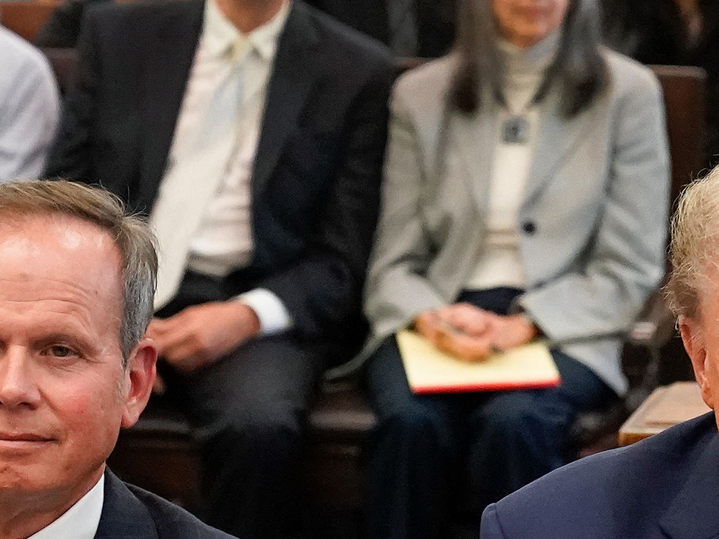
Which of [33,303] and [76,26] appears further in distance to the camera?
[76,26]

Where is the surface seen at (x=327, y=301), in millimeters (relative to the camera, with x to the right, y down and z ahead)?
(-59, 59, 4023)

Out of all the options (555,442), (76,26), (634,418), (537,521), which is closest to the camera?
(537,521)

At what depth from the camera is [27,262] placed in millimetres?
2079

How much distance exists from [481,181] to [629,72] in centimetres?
35

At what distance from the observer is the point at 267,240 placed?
409 cm

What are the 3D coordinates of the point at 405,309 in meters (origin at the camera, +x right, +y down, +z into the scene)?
(0.08, 0.07, 3.97)

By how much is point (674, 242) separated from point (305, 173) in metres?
2.19

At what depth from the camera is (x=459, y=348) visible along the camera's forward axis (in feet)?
12.6

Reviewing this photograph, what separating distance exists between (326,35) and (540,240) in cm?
58

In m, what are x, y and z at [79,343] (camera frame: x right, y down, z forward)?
(-0.27, 0.07, 2.10)

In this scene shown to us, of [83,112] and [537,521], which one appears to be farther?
[83,112]

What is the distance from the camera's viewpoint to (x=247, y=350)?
3913 millimetres

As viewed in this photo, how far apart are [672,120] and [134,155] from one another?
3.46ft

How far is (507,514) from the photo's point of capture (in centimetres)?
195

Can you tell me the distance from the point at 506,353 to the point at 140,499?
5.80 feet

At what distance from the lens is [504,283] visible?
407cm

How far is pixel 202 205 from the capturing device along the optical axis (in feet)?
13.5

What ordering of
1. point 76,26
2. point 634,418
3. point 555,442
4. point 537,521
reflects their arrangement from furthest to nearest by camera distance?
point 76,26, point 555,442, point 634,418, point 537,521

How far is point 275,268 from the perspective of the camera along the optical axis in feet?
13.5

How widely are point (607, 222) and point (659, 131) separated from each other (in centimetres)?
20

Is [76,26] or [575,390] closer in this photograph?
[575,390]

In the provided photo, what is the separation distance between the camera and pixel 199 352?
3855 mm
